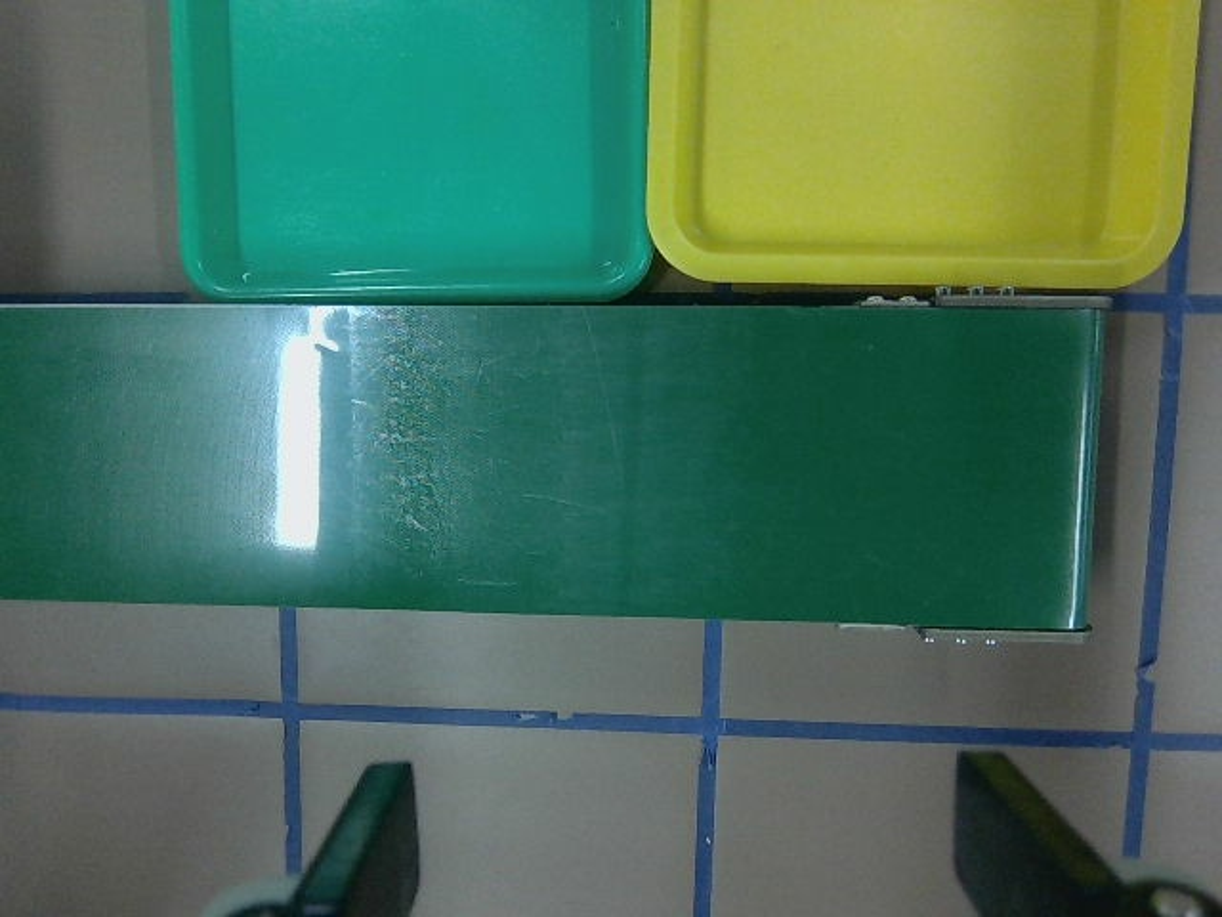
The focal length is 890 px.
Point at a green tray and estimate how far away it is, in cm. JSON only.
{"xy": [430, 151], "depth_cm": 48.4}
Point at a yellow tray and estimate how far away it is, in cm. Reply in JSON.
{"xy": [842, 142], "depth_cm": 46.8}
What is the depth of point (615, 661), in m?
0.508
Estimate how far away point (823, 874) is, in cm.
51.4
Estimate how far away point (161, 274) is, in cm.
50.4
